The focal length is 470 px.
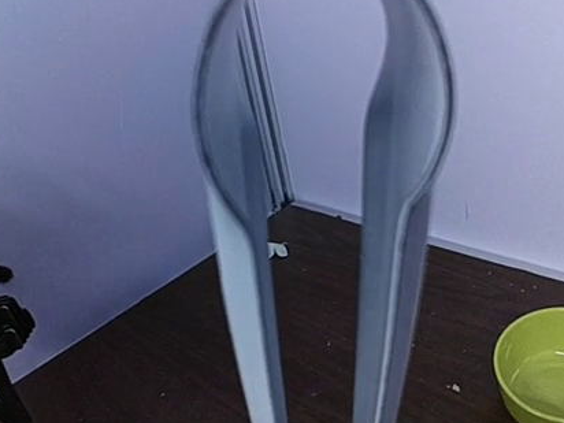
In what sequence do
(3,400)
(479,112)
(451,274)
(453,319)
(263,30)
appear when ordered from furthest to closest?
(263,30) > (451,274) > (479,112) > (453,319) > (3,400)

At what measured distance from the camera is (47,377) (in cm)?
44.0

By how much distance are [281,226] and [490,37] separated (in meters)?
0.37

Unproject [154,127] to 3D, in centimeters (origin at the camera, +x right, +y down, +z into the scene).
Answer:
(-16.4, -10.5, 57.2)

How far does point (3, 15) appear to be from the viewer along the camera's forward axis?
401mm

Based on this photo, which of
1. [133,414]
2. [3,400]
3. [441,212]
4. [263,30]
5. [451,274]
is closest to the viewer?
[3,400]

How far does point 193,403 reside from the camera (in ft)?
1.26

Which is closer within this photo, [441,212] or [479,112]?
[479,112]

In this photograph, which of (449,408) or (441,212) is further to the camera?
(441,212)

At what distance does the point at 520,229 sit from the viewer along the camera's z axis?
461mm

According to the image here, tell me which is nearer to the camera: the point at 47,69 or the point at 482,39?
the point at 482,39

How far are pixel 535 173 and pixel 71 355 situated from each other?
0.53 meters

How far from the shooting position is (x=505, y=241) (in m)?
0.48

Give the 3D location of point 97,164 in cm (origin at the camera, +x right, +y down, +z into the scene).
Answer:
(-22.1, -5.4, 52.7)

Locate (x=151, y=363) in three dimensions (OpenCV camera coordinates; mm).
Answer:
(-133, 153, 441)

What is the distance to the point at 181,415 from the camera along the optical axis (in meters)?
0.37

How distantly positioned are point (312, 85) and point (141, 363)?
396 millimetres

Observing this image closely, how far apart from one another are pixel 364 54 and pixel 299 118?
154 millimetres

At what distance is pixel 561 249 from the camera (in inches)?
17.07

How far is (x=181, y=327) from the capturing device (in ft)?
1.58

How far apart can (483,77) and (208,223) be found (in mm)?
420

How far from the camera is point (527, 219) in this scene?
44.9 centimetres

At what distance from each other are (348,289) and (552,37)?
0.33 meters
